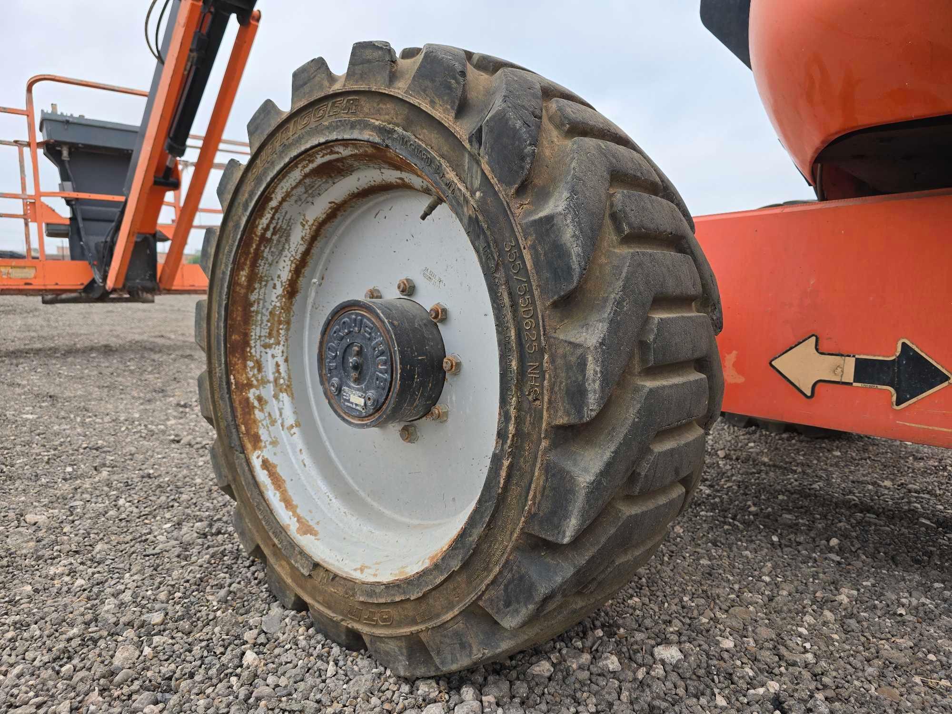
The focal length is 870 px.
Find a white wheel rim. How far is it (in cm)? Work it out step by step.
Position in the image: (302, 433)
Opposite edges: (351, 143), (378, 581)
Size in the image = √((378 − 351)² + (581 − 143)²) = 439 px
Real size ≈ 74.9 cm
Depth = focal length × real size ÷ size in the image = 870 × 74.9 ÷ 439 = 148.4 cm
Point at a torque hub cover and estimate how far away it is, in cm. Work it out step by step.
Position in the image: (381, 361)
Opposite edges: (370, 300), (391, 421)
Size in the image = √((391 − 370)² + (421 − 300)²) = 123 px
Real size ≈ 19.0 cm
Depth = focal length × real size ÷ size in the image = 870 × 19.0 ÷ 123 = 134.4 cm
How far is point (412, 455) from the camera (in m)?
1.460
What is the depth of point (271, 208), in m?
1.468
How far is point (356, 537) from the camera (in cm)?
147.1
